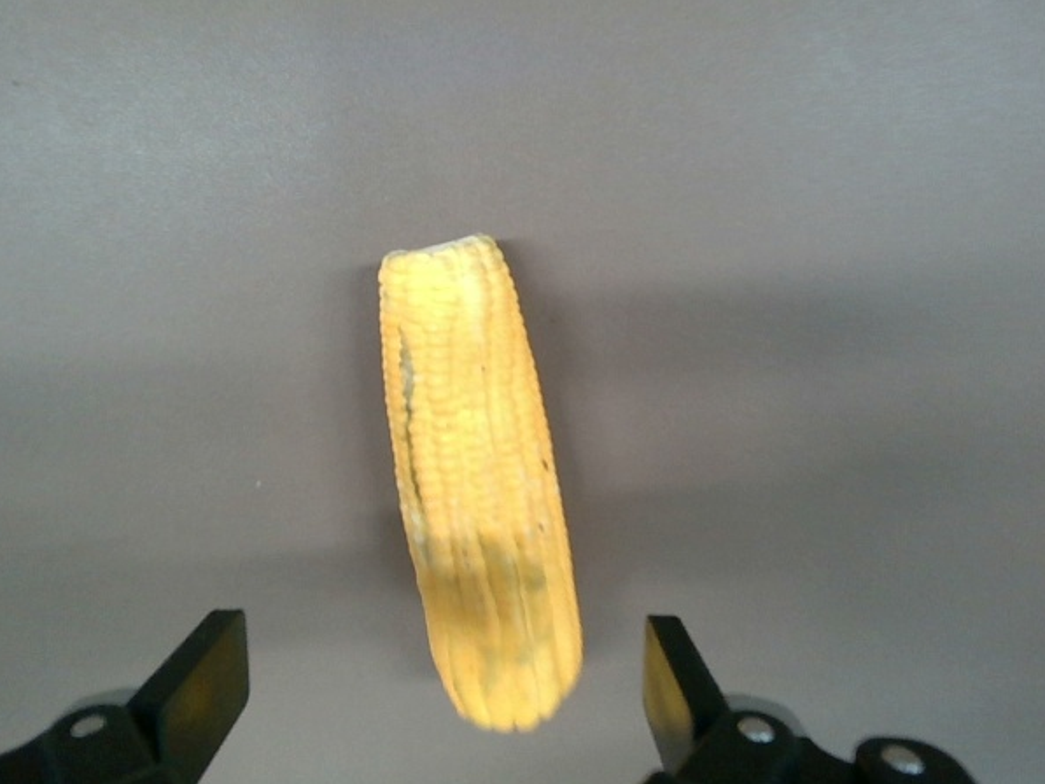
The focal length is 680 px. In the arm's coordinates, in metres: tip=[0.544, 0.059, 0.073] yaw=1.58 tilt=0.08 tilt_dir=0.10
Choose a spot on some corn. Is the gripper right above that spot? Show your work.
Corn: pixel (469, 434)
Spot straight below the gripper: (457, 564)
Error right in the picture ≈ 0.005 m
Error up in the picture ≈ 0.039 m
Picture right, in the arm's axes = (cos(yaw), sin(yaw)) = (cos(1.58), sin(1.58)) = (-0.009, 1.000)
Picture up, in the arm's axes = (-sin(yaw), cos(yaw)) = (-1.000, -0.009)
Move = error right * picture right + error up * picture up = 0.005 * (-0.009, 1.000) + 0.039 * (-1.000, -0.009) = (-0.039, 0.005) m
Target = tip + move = (0.544, 0.059) + (-0.039, 0.005) = (0.505, 0.064) m
Length of the move = sqrt((-0.039)^2 + 0.005^2) = 0.039 m
Lined up (within 0.02 m)? 0.039 >= 0.02, so no
